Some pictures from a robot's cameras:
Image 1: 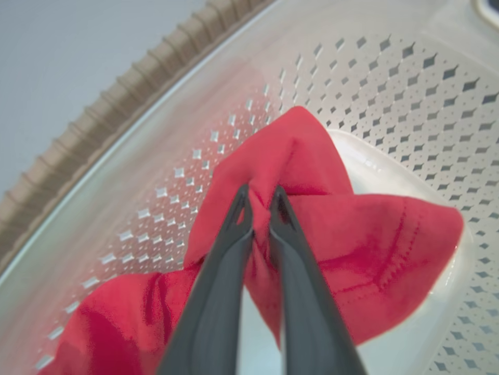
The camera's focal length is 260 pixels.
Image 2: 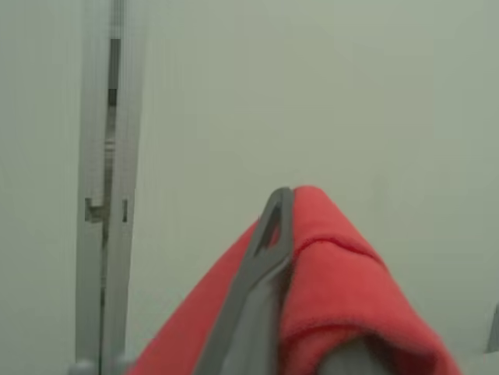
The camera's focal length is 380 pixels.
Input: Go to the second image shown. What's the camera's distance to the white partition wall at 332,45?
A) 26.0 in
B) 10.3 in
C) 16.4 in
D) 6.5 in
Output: A
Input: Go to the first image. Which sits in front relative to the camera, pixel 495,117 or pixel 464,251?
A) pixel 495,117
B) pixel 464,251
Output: A
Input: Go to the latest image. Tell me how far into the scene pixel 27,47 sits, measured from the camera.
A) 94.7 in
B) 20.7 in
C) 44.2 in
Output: B
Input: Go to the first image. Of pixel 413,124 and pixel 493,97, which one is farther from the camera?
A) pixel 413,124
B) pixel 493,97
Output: A
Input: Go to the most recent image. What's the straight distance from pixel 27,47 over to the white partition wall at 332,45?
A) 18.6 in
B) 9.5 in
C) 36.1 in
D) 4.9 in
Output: A
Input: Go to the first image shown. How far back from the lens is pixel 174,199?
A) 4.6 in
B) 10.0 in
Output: A
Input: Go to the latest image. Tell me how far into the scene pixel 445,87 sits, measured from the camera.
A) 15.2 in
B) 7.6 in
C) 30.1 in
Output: C
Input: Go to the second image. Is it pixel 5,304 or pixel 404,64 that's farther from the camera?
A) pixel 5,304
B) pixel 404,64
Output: B
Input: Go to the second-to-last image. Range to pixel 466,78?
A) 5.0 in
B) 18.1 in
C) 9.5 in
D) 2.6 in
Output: A
